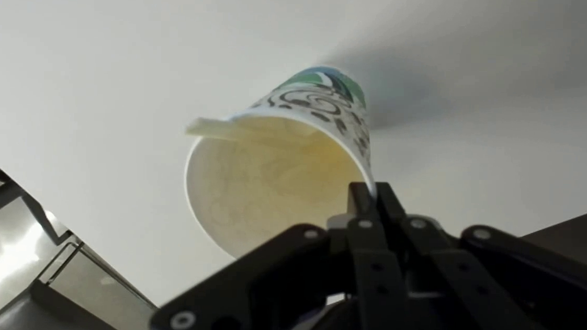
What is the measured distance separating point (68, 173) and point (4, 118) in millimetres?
73

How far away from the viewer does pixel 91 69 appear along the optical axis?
306 mm

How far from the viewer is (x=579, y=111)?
0.733 ft

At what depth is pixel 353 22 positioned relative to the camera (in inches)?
9.19

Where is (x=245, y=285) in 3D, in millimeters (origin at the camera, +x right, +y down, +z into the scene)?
(-12, 30, 96)

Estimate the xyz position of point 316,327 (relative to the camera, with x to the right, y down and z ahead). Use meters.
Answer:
(0.005, 0.037, 0.086)

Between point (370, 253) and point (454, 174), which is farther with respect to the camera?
point (454, 174)

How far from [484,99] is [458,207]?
83mm

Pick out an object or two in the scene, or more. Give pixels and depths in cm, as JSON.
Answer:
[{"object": "cup", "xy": [268, 182], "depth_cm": 21.2}]

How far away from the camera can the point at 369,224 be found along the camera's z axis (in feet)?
0.418

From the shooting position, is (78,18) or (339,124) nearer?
(339,124)

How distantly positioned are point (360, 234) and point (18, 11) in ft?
1.057

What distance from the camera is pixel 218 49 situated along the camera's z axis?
0.875 ft

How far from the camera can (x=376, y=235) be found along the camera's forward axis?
12.0 cm

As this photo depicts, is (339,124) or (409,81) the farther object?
(409,81)

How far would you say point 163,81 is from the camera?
292 mm

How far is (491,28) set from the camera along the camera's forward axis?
21.4 cm

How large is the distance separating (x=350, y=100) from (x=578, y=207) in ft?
0.583
